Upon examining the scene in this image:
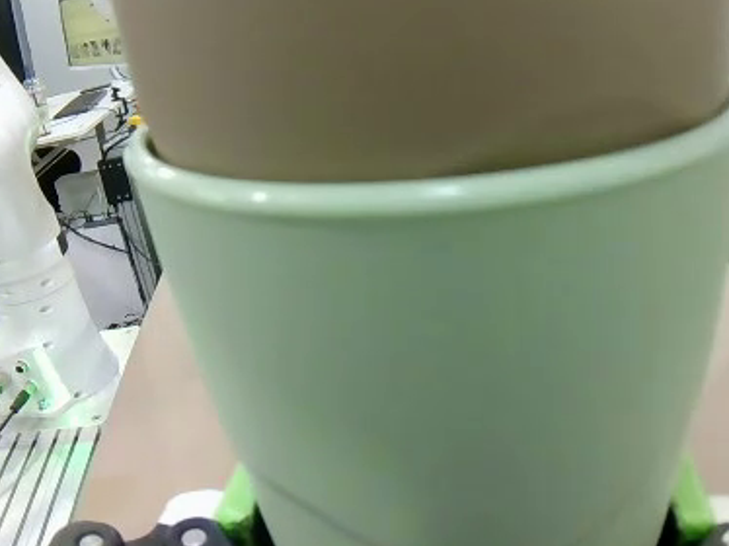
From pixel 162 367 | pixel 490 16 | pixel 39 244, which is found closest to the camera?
pixel 490 16

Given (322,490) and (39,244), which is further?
(39,244)

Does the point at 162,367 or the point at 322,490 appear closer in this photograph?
the point at 322,490

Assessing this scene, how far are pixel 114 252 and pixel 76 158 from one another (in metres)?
0.422

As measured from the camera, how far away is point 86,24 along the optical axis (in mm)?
3082

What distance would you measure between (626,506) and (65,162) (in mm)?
2760

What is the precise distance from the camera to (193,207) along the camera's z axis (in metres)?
0.061

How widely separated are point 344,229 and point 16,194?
0.801 m

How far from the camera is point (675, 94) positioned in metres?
0.055

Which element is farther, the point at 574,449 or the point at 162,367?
the point at 162,367

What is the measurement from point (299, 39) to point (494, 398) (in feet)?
0.116

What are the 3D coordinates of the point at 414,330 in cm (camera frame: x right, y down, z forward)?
(0.4, 0.5, 5.9)

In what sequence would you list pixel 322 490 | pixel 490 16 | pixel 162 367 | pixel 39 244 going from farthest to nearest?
pixel 39 244 > pixel 162 367 > pixel 322 490 > pixel 490 16

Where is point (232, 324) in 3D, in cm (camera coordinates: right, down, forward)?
(-1.3, 0.5, 6.7)

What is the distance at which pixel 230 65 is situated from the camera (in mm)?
55

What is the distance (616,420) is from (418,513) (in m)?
0.023

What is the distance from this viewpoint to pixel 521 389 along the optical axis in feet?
0.201

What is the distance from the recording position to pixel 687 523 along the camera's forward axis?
3.74 inches

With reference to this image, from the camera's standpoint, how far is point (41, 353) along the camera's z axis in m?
0.809

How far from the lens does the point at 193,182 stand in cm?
6.1

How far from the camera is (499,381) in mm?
61

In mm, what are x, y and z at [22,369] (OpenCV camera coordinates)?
(-433, 127, 810)

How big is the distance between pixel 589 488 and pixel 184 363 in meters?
0.609
